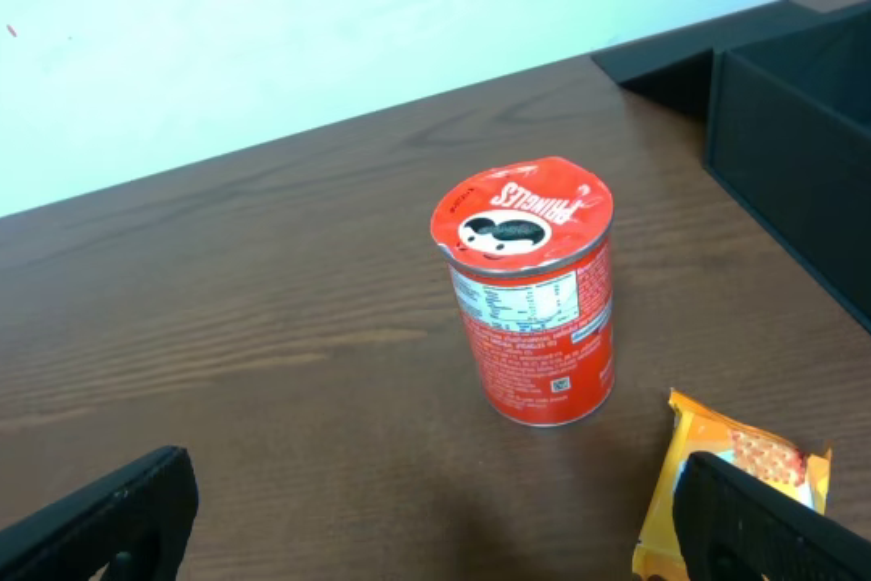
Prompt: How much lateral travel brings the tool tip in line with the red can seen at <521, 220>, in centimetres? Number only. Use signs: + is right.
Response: +3.6

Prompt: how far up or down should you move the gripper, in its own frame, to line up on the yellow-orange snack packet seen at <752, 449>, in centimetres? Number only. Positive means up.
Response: -6.3

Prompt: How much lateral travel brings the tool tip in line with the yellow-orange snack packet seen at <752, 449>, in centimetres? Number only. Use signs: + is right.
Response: +11.8

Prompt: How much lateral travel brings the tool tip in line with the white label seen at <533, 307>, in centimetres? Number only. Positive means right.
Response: +3.8

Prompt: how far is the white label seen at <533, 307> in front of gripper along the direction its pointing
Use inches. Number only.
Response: 3.9

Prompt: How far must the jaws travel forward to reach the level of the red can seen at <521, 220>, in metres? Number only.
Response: 0.123

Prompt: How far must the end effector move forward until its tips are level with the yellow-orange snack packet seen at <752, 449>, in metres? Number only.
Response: 0.074

